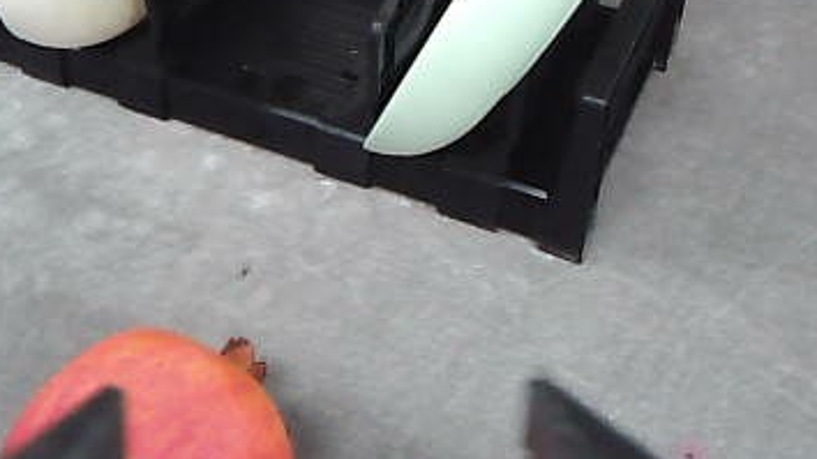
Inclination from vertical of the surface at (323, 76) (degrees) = 87
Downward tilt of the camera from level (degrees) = 53
